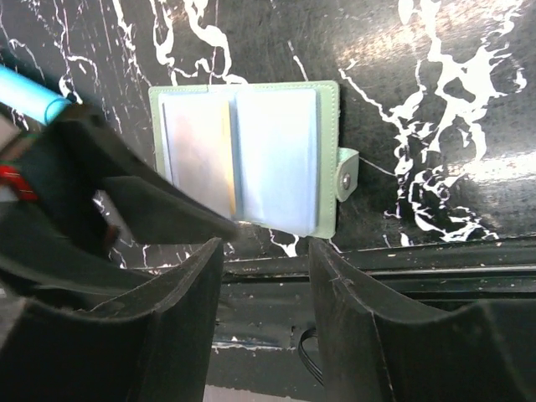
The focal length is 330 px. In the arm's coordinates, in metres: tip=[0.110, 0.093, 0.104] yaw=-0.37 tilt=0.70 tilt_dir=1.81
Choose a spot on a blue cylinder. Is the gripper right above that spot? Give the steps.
Blue cylinder: pixel (21, 94)
Where the gripper would land: (321, 199)
Gap right in the image: about -0.285 m
Gap up in the image: about 0.070 m
Image right, in the arm's axes = (cos(yaw), sin(yaw)) = (cos(-0.37), sin(-0.37)) = (0.932, -0.362)
Image up, in the arm's axes = (-sin(yaw), cos(yaw)) = (0.362, 0.932)
Move = gap right * image right + gap up * image up = -0.285 * (0.932, -0.362) + 0.070 * (0.362, 0.932) = (-0.240, 0.168) m
Target = tip + move = (0.110, 0.093) + (-0.240, 0.168) = (-0.130, 0.261) m
Length of the move = sqrt((-0.240)^2 + 0.168^2) = 0.293 m
Lined up (within 0.02 m)? 0.293 >= 0.02, so no
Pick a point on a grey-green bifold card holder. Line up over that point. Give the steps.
Grey-green bifold card holder: pixel (252, 150)
Where the gripper would land: (321, 199)
Gap right in the image: about -0.051 m
Gap up in the image: about 0.030 m
Image right, in the arm's axes = (cos(yaw), sin(yaw)) = (cos(-0.37), sin(-0.37)) = (0.932, -0.362)
Image up, in the arm's axes = (-sin(yaw), cos(yaw)) = (0.362, 0.932)
Move = gap right * image right + gap up * image up = -0.051 * (0.932, -0.362) + 0.030 * (0.362, 0.932) = (-0.037, 0.046) m
Target = tip + move = (0.110, 0.093) + (-0.037, 0.046) = (0.073, 0.139) m
Length of the move = sqrt((-0.037)^2 + 0.046^2) = 0.059 m
Lined up to begin with (within 0.02 m)? 0.059 >= 0.02, so no
